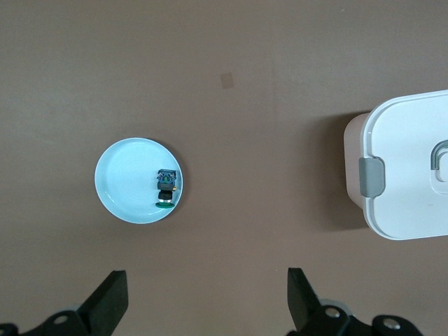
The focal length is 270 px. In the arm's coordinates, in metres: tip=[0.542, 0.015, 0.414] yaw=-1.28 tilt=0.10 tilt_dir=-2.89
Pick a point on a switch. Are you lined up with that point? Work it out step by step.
Switch: at (166, 189)
Where the gripper would land: (222, 163)
Gap right in the image ≈ -0.113 m
Gap up in the image ≈ -0.046 m
Image right, in the arm's axes = (cos(yaw), sin(yaw)) = (cos(-1.28), sin(-1.28)) = (0.287, -0.958)
Image up, in the arm's axes = (-sin(yaw), cos(yaw)) = (0.958, 0.287)
Move = gap right × image right + gap up × image up = -0.113 × (0.287, -0.958) + (-0.046) × (0.958, 0.287) = (-0.076, 0.095) m
New position = tip + move = (0.542, 0.015) + (-0.076, 0.095) = (0.466, 0.110) m
Length of the move = √((-0.076)² + 0.095²) = 0.122 m
Lined up (within 0.02 m)? 0.122 ≥ 0.02, so no
